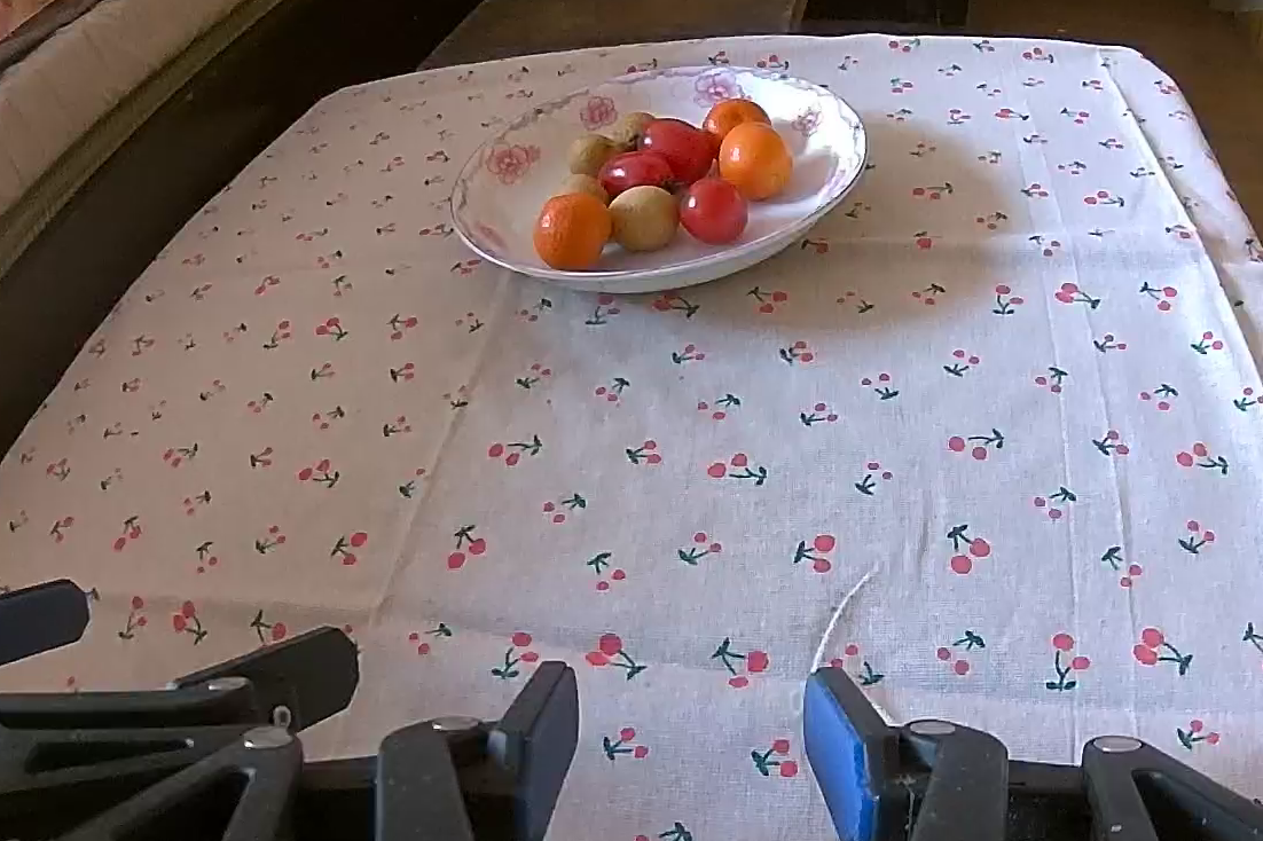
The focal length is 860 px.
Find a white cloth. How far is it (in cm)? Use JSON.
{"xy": [1038, 350], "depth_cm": 29.4}
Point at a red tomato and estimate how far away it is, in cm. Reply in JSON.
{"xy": [714, 210], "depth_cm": 33.1}
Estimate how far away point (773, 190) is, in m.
0.353
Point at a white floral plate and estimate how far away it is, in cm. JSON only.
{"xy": [497, 195], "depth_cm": 37.6}
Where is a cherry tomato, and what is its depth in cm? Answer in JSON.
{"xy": [637, 169], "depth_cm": 35.2}
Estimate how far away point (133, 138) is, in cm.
43.5
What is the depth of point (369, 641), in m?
0.258
